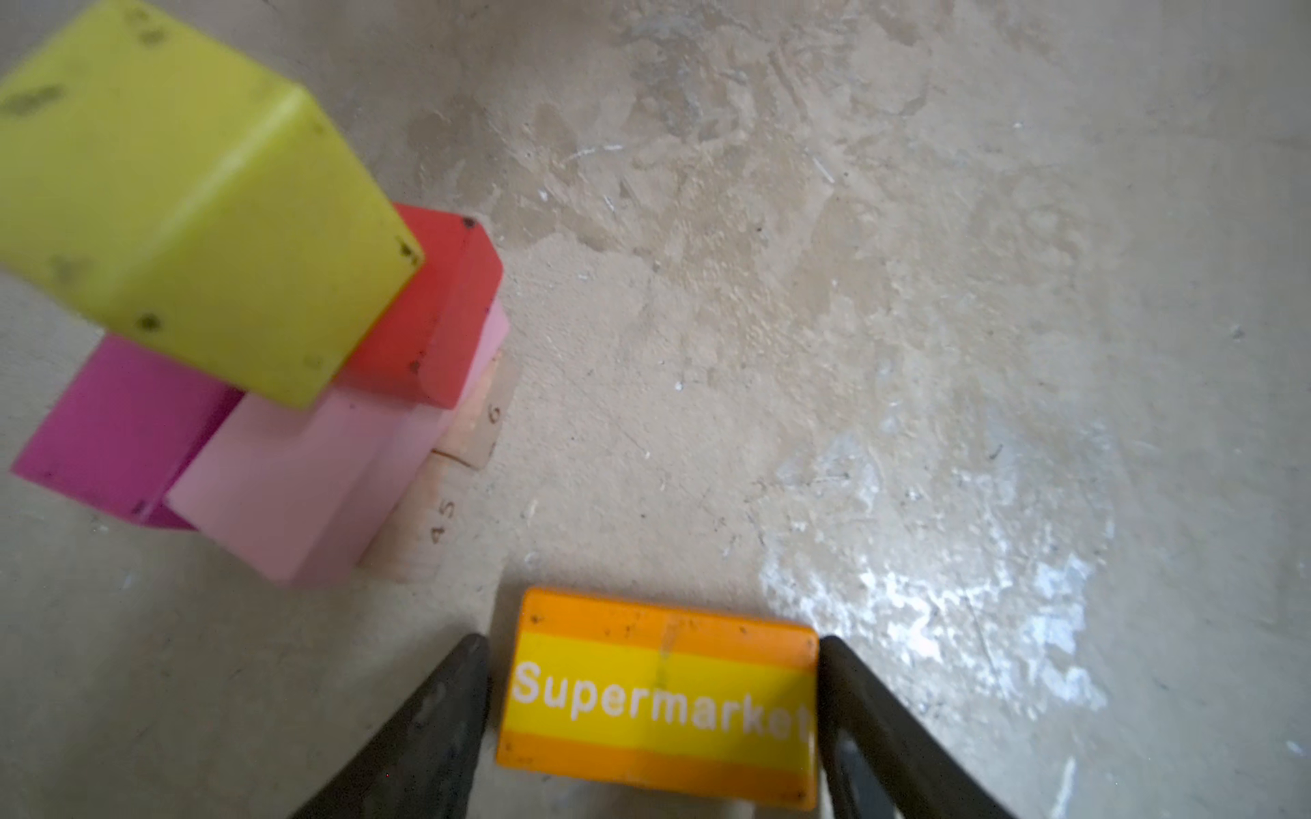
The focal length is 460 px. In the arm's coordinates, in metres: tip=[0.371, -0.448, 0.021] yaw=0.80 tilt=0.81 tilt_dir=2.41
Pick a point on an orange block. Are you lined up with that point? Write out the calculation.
Orange block: at (662, 697)
Where the gripper would land if it went straight down: (648, 669)
Error right in the image ≈ 0.003 m
Error up in the image ≈ -0.003 m
Image right, in the arm's axes = (cos(yaw), sin(yaw)) = (cos(0.80), sin(0.80)) = (0.697, 0.717)
Image up, in the arm's axes = (-sin(yaw), cos(yaw)) = (-0.717, 0.697)
Move = error right × image right + error up × image up = 0.003 × (0.697, 0.717) + (-0.003) × (-0.717, 0.697) = (0.004, 0.000) m
Target = tip + move = (0.371, -0.448) + (0.004, 0.000) = (0.375, -0.448) m
Distance to move = √(0.004² + 0.000²) = 0.004 m
Lined up (within 0.02 m)? 0.004 < 0.02, so yes
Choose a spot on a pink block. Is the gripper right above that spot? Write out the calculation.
Pink block: at (293, 484)
Where the gripper would land if it went straight down: (648, 669)
Error right in the image ≈ -0.060 m
Error up in the image ≈ 0.031 m
Image right, in the arm's axes = (cos(yaw), sin(yaw)) = (cos(0.80), sin(0.80)) = (0.697, 0.717)
Image up, in the arm's axes = (-sin(yaw), cos(yaw)) = (-0.717, 0.697)
Move = error right × image right + error up × image up = -0.060 × (0.697, 0.717) + 0.031 × (-0.717, 0.697) = (-0.064, -0.021) m
Target = tip + move = (0.371, -0.448) + (-0.064, -0.021) = (0.307, -0.469) m
Distance to move = √((-0.064)² + (-0.021)²) = 0.067 m
Lined up (within 0.02 m)? 0.067 ≥ 0.02, so no
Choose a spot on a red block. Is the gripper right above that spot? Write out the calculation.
Red block: at (412, 356)
Where the gripper would land if it went straight down: (648, 669)
Error right in the image ≈ -0.035 m
Error up in the image ≈ 0.046 m
Image right, in the arm's axes = (cos(yaw), sin(yaw)) = (cos(0.80), sin(0.80)) = (0.697, 0.717)
Image up, in the arm's axes = (-sin(yaw), cos(yaw)) = (-0.717, 0.697)
Move = error right × image right + error up × image up = -0.035 × (0.697, 0.717) + 0.046 × (-0.717, 0.697) = (-0.057, 0.007) m
Target = tip + move = (0.371, -0.448) + (-0.057, 0.007) = (0.314, -0.441) m
Distance to move = √((-0.057)² + 0.007²) = 0.057 m
Lined up (within 0.02 m)? 0.057 ≥ 0.02, so no
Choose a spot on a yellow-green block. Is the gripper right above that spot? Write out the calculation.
Yellow-green block: at (198, 214)
Where the gripper would land if it went straight down: (648, 669)
Error right in the image ≈ -0.042 m
Error up in the image ≈ 0.049 m
Image right, in the arm's axes = (cos(yaw), sin(yaw)) = (cos(0.80), sin(0.80)) = (0.697, 0.717)
Image up, in the arm's axes = (-sin(yaw), cos(yaw)) = (-0.717, 0.697)
Move = error right × image right + error up × image up = -0.042 × (0.697, 0.717) + 0.049 × (-0.717, 0.697) = (-0.064, 0.004) m
Target = tip + move = (0.371, -0.448) + (-0.064, 0.004) = (0.307, -0.444) m
Distance to move = √((-0.064)² + 0.004²) = 0.064 m
Lined up (within 0.02 m)? 0.064 ≥ 0.02, so no
